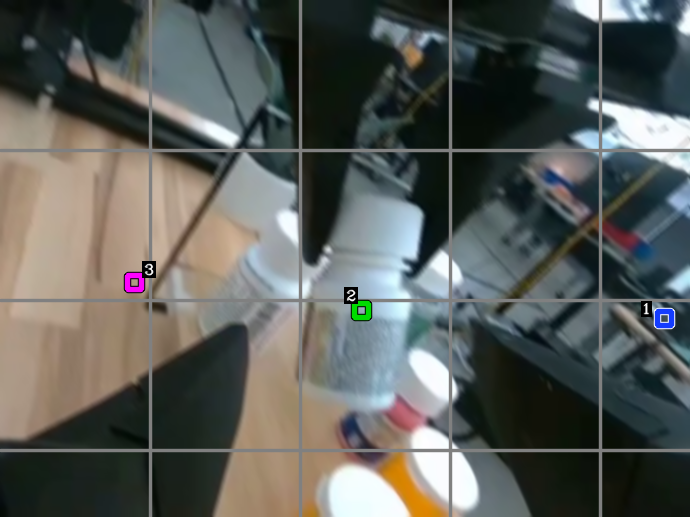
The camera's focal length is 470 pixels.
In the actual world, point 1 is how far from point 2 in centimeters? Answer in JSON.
{"result_cm": 296.1}

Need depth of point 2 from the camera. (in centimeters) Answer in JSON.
{"result_cm": 14.5}

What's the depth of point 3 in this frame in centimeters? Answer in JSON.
{"result_cm": 36.1}

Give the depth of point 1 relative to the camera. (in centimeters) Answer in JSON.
{"result_cm": 254.4}

